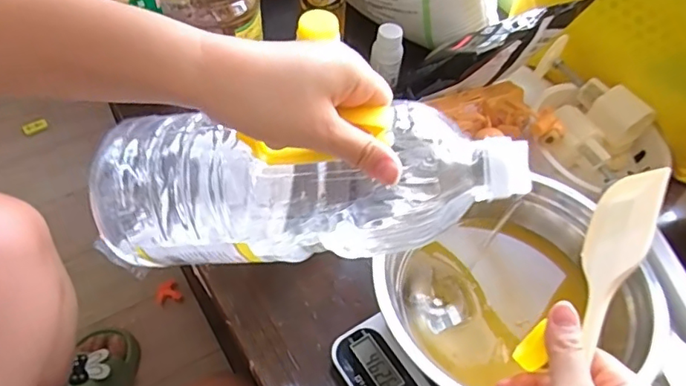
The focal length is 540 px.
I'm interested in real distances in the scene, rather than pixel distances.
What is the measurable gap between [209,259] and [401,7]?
0.479 metres

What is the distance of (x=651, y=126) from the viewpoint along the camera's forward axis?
66.8 centimetres

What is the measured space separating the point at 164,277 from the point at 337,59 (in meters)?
0.807

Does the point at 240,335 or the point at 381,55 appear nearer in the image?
the point at 240,335

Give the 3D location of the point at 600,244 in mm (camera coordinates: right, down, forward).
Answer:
(177, 35, 371)

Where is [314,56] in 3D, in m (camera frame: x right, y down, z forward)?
(-0.016, -0.074, 0.296)

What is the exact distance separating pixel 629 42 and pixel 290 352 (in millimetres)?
536

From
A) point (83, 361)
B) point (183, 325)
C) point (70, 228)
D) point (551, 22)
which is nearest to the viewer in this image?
point (551, 22)

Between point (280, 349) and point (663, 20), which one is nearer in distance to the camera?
point (280, 349)

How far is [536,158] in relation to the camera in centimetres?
63.0

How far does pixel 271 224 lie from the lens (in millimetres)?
409

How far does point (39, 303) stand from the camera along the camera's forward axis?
0.523 metres

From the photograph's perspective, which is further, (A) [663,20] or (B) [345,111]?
(A) [663,20]

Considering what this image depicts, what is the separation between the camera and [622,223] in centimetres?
36.6

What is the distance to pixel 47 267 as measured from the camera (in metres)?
0.538

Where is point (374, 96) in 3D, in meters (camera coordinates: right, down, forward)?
(0.019, -0.058, 0.327)

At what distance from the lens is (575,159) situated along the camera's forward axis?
636 millimetres

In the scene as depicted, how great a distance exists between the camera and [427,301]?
1.630ft

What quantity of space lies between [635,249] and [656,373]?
22.7cm

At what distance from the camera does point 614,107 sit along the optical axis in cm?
63.8

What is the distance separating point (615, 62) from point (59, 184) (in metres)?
1.045

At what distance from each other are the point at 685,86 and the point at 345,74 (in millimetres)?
523

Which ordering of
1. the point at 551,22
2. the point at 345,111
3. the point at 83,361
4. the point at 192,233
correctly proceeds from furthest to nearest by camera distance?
the point at 83,361
the point at 551,22
the point at 192,233
the point at 345,111
